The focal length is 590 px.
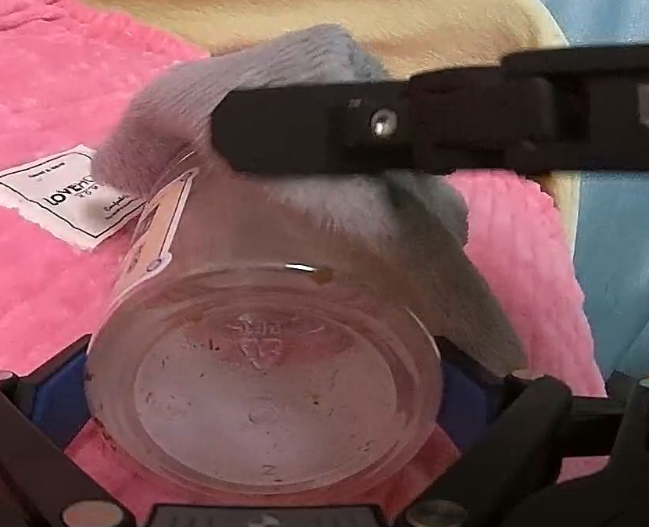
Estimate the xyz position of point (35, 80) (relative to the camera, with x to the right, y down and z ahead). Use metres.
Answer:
(-0.204, -0.127, 0.356)

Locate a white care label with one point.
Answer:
(55,199)

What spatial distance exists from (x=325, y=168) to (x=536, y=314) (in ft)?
0.728

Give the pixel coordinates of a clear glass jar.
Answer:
(267, 371)

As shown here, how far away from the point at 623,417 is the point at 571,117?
0.158 feet

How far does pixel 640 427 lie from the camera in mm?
77

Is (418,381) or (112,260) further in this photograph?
(112,260)

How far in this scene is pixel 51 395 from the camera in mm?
101

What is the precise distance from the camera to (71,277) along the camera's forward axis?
0.208 m

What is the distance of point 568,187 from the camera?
1.618 feet

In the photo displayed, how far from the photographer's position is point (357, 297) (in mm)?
109

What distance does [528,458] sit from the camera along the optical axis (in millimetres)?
75

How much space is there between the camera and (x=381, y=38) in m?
0.512

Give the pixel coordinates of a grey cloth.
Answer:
(188, 105)

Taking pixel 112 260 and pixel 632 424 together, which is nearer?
pixel 632 424

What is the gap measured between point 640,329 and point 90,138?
0.721 m

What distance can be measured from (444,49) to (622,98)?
46.6 cm

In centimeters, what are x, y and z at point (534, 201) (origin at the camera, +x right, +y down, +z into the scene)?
(17.8, -4.9, 46.2)

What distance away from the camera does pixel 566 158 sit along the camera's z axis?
0.259ft

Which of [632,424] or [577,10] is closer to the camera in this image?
[632,424]
